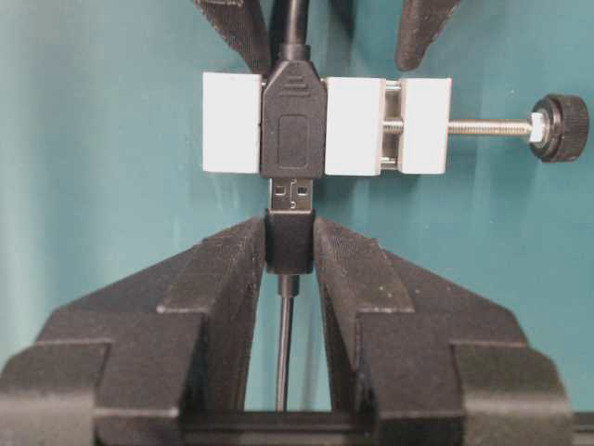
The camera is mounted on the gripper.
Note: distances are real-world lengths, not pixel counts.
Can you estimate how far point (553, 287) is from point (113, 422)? 0.168 m
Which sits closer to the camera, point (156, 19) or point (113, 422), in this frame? point (113, 422)
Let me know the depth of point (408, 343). 0.076 m
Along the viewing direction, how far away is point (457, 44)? 0.178 m
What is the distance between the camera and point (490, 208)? 0.189 m
